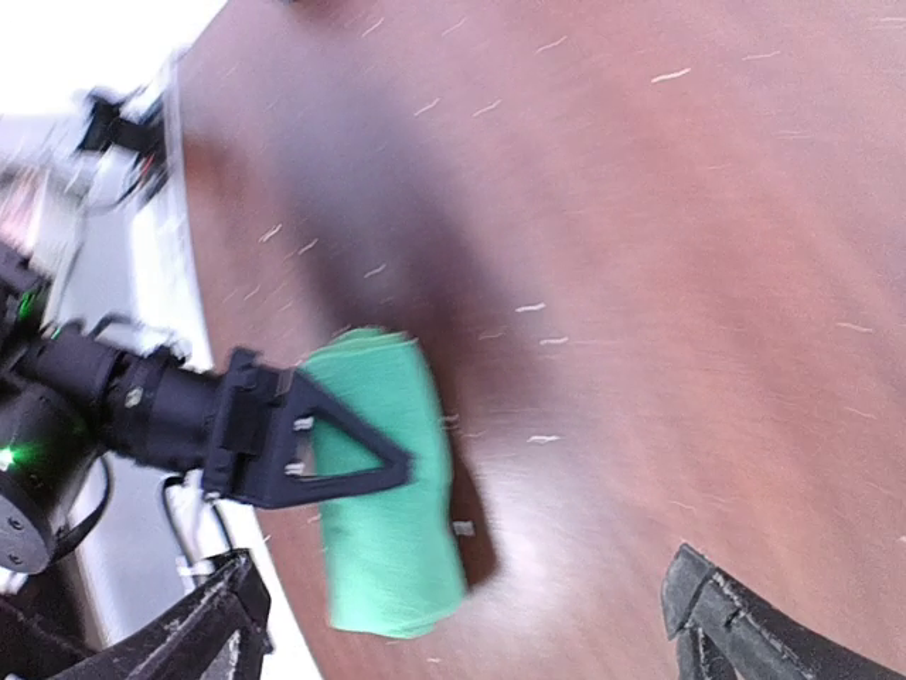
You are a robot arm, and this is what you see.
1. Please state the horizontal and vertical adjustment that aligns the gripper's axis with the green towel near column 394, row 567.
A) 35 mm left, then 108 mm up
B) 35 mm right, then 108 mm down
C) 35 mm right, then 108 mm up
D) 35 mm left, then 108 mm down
D
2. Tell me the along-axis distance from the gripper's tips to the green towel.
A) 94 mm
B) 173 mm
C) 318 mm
A
